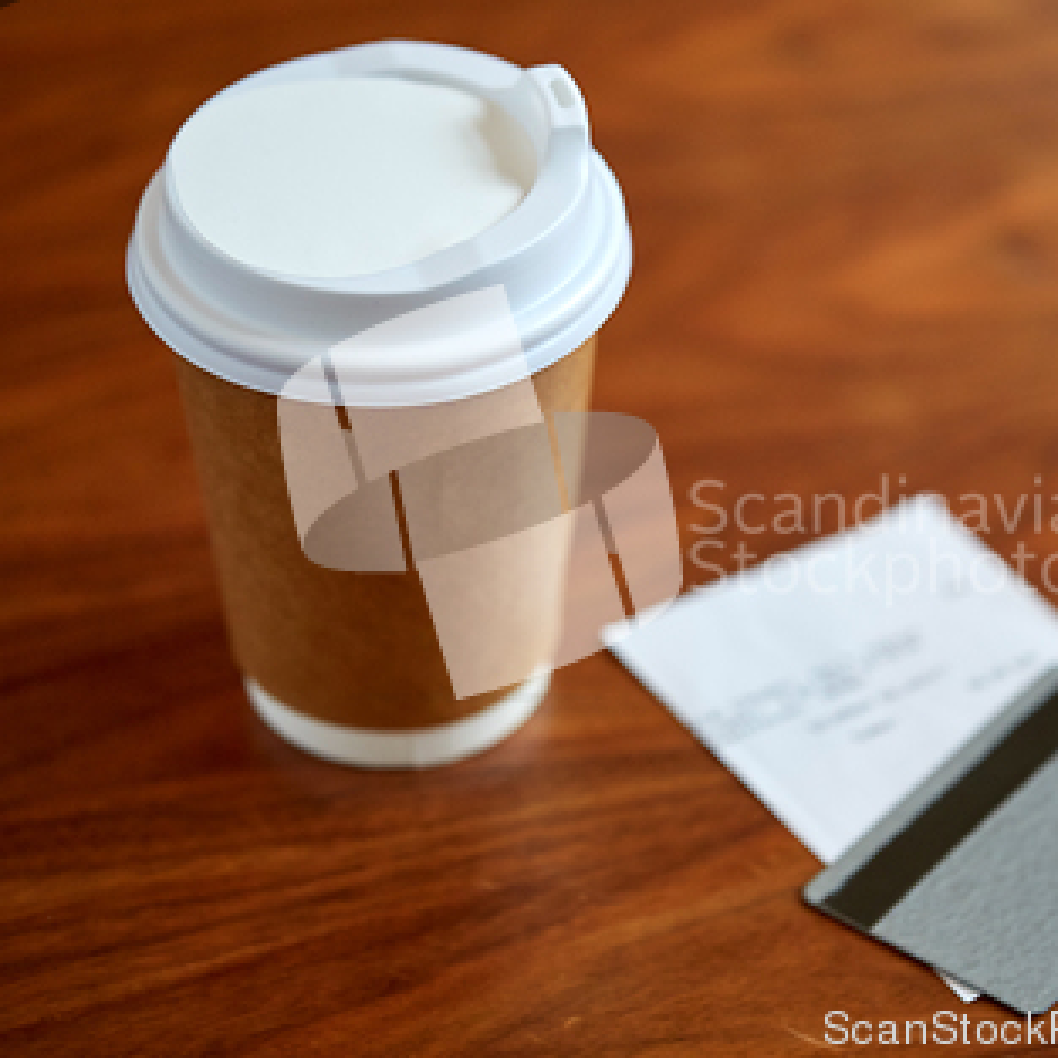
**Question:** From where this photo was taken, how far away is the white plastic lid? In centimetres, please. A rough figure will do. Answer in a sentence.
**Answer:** The distance between the camera and the white plastic lid comes out to 39 cm.

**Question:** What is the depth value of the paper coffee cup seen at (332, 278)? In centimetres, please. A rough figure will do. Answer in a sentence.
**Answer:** In camera coordinates, the paper coffee cup seen at (332, 278) has a depth of 39 cm.

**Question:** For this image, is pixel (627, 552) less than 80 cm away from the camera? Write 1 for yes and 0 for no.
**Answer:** 1

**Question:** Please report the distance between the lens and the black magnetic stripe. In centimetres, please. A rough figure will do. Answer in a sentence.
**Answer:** The range from the camera to the black magnetic stripe is 47 cm.

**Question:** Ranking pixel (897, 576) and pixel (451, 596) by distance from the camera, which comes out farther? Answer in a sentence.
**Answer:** Comparing pixel (897, 576) with pixel (451, 596), the object at greater depth is pixel (897, 576).

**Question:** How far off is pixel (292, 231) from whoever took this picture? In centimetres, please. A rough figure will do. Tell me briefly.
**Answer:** The camera is separated from pixel (292, 231) by 40 cm.

